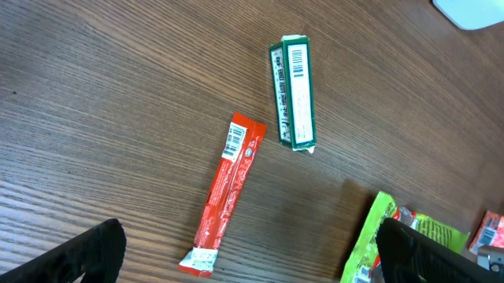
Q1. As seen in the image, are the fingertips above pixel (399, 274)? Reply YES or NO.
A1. YES

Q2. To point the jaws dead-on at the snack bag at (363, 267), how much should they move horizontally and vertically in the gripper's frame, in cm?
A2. Right by 13.5 centimeters, down by 20.3 centimeters

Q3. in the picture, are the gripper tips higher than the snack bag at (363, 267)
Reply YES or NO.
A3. YES

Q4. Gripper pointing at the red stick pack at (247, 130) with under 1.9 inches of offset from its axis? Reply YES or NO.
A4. YES

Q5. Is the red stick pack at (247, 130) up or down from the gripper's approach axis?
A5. Down

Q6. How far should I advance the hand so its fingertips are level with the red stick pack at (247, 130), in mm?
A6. 148 millimeters

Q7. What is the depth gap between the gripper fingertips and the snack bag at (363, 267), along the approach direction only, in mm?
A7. 141 millimeters

